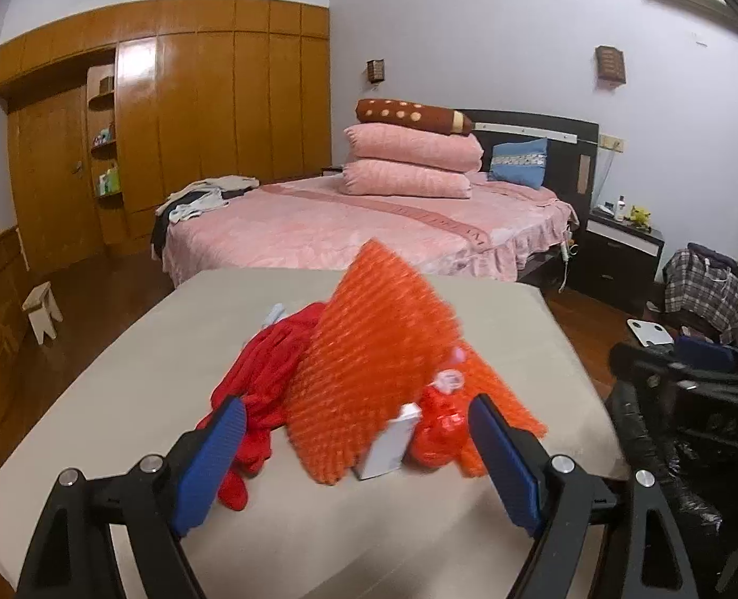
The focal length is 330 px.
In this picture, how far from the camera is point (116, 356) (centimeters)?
30.6
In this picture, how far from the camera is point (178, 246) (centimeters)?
116.8
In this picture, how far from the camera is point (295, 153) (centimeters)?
327.7
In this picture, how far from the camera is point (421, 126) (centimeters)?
131.2
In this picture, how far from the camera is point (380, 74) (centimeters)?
260.6
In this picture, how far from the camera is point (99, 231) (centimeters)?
244.7
